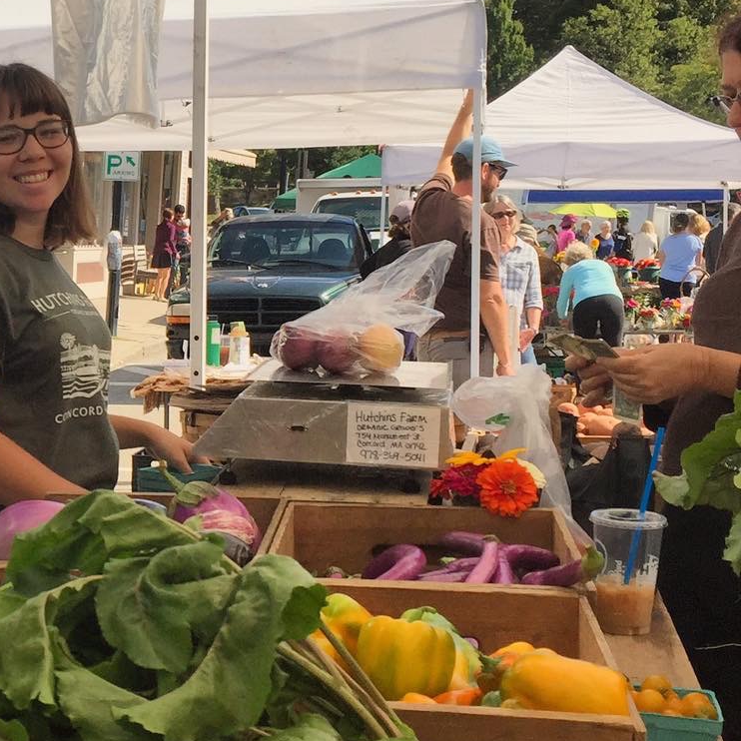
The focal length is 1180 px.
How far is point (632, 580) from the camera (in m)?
2.395
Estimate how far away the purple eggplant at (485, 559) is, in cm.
250.2
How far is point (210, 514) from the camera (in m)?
2.354
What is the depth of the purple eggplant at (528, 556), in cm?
263.9
